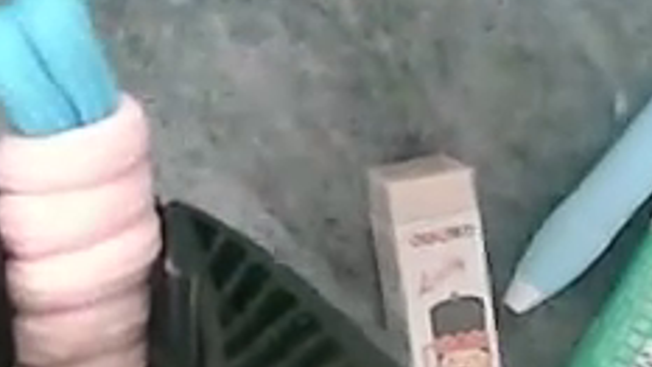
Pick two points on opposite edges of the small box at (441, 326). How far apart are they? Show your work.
Real span ≈ 1.6 cm
Edges: (405, 332), (494, 319)
Apparent span = sqrt((494 - 405)^2 + (332 - 319)^2) = 90 px
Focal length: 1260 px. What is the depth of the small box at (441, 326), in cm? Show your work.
Depth = focal length * real span / apparent span = 1260 * 1.6 / 90 = 22.4 cm
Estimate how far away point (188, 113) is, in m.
0.235
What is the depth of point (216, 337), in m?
0.114
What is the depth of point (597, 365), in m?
0.232
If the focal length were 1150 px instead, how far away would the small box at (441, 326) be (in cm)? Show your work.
Depth = focal length * real span / apparent span = 1150 * 1.6 / 90 = 20.4 cm
